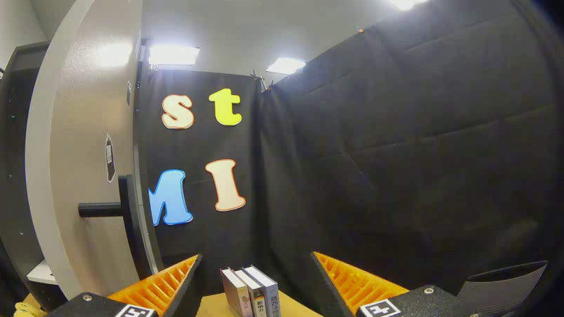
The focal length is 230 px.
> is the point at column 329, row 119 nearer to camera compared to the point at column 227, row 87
yes
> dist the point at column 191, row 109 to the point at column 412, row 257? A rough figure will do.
approx. 138 cm
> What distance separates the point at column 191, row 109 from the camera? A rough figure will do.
approx. 125 cm
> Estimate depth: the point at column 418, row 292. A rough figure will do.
approx. 7 cm
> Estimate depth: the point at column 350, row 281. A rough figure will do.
approx. 10 cm
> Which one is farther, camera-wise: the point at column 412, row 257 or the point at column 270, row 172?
the point at column 270, row 172
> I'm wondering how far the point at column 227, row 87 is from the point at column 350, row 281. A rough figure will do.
approx. 149 cm
